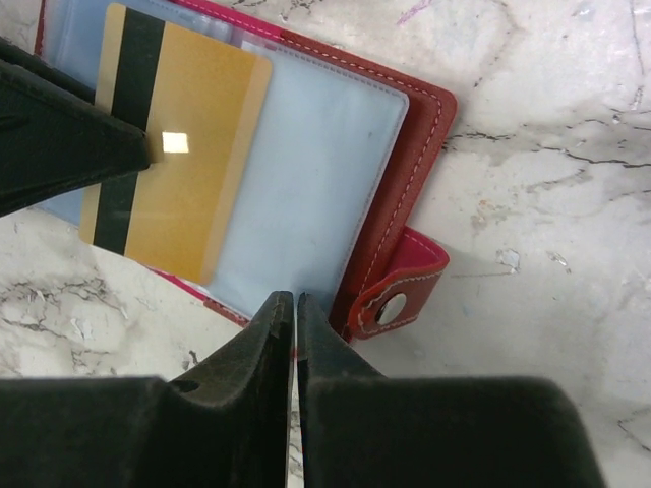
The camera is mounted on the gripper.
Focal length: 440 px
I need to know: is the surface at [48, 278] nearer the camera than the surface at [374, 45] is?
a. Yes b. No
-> b
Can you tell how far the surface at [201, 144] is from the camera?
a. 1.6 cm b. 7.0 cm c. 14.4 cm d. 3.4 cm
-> c
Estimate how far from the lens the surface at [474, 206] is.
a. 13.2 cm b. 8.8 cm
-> a
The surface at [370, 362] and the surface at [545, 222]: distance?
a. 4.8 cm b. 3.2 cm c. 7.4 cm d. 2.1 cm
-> c
